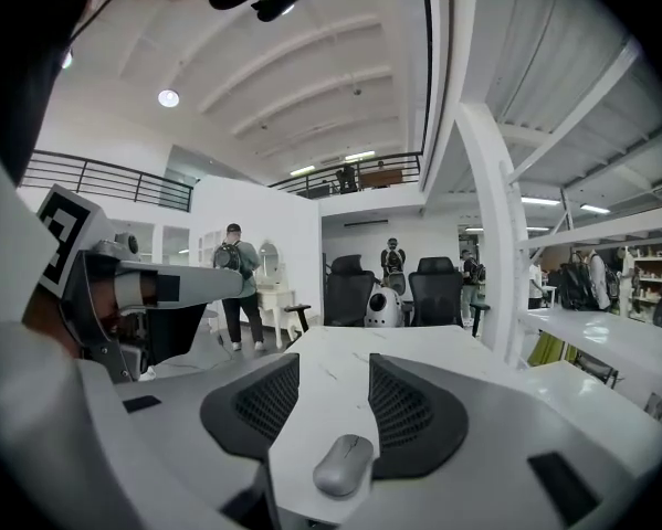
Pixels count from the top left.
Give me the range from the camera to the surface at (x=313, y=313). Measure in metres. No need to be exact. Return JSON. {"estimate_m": 2.3}
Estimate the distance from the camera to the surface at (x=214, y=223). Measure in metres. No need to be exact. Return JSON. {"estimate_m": 3.1}
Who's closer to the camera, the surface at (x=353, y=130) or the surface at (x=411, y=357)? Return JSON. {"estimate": "surface at (x=411, y=357)"}
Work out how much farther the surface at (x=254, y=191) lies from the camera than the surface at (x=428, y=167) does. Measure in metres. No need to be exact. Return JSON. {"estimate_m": 0.5}
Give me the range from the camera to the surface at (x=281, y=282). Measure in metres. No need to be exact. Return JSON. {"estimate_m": 2.5}
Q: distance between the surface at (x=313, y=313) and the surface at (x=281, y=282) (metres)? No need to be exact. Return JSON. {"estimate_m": 0.7}
